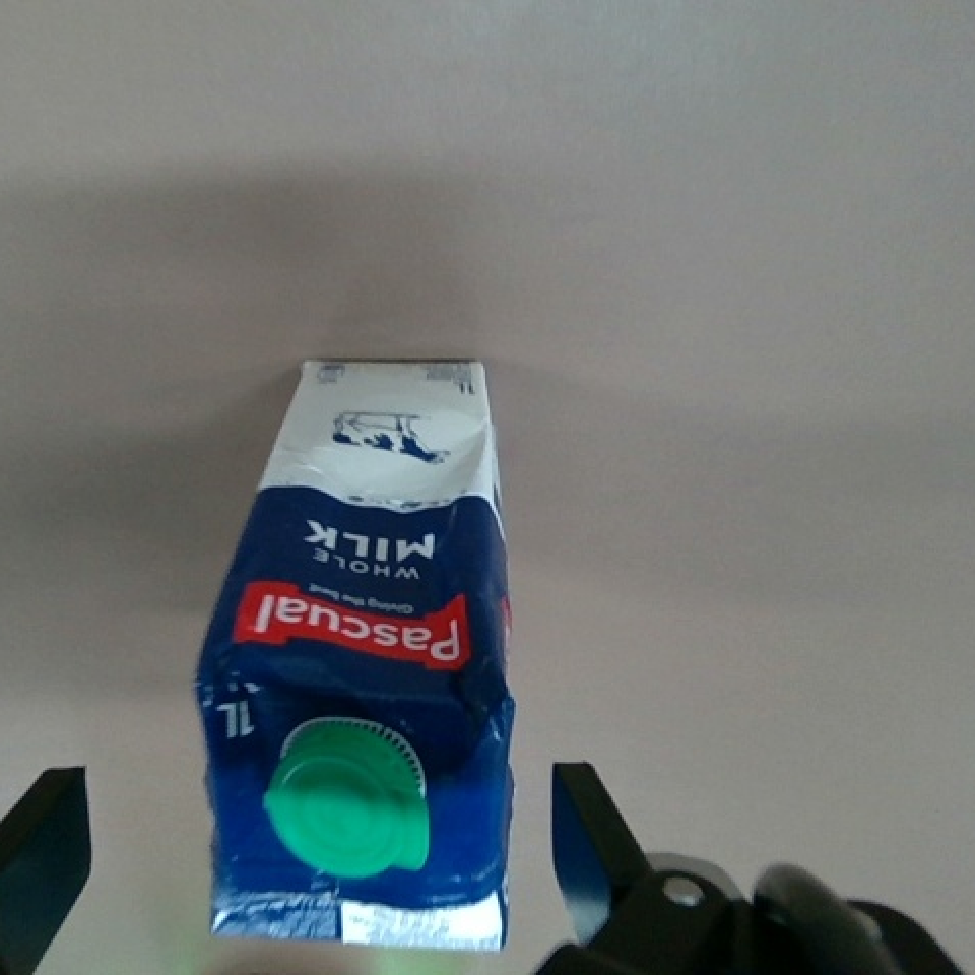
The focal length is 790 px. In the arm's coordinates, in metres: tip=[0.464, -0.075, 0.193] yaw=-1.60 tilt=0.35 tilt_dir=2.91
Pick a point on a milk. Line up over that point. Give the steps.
Milk: pixel (368, 671)
Where the gripper would land: (320, 776)
Gap right in the picture: about 0.009 m
Gap up in the picture: about 0.015 m
Picture right, in the arm's axes = (cos(yaw), sin(yaw)) = (cos(-1.60), sin(-1.60)) = (-0.029, -1.000)
Picture up, in the arm's axes = (-sin(yaw), cos(yaw)) = (1.000, -0.029)
Move = gap right * picture right + gap up * picture up = 0.009 * (-0.029, -1.000) + 0.015 * (1.000, -0.029) = (0.015, -0.009) m
Goal = tip + move = (0.464, -0.075) + (0.015, -0.009) = (0.479, -0.084) m
Length of the move = sqrt(0.015^2 + (-0.009)^2) = 0.017 m
Already lined up (within 0.02 m)? 0.017 < 0.02, so yes
